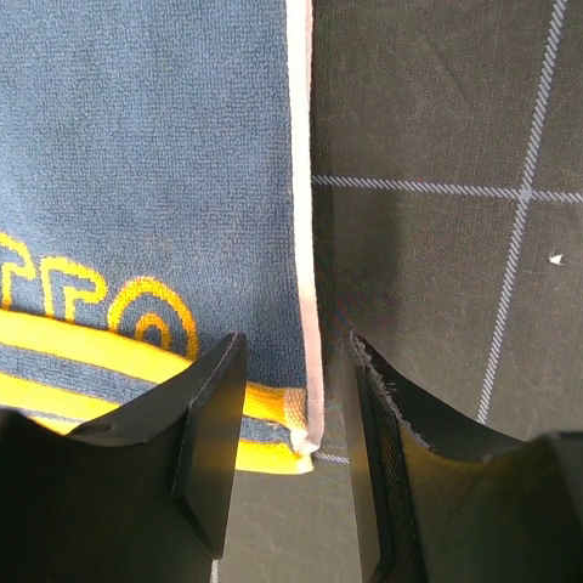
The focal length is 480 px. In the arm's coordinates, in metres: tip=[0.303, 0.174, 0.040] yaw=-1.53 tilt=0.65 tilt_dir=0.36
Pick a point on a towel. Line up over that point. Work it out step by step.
Towel: at (111, 203)
Going straight down, the gripper lands at: (305, 329)
Offset right in the image ≈ -0.069 m
Offset up in the image ≈ 0.043 m
Image right, in the arm's axes = (cos(yaw), sin(yaw)) = (cos(-1.53), sin(-1.53)) = (0.041, -0.999)
Image up, in the arm's axes = (-sin(yaw), cos(yaw)) = (0.999, 0.041)
Move = offset right × image right + offset up × image up = -0.069 × (0.041, -0.999) + 0.043 × (0.999, 0.041) = (0.040, 0.071) m
Goal = tip + move = (0.303, 0.174) + (0.040, 0.071) = (0.343, 0.245) m
Length of the move = √(0.040² + 0.071²) = 0.081 m
Lined up before the move (within 0.02 m)? 0.081 ≥ 0.02, so no
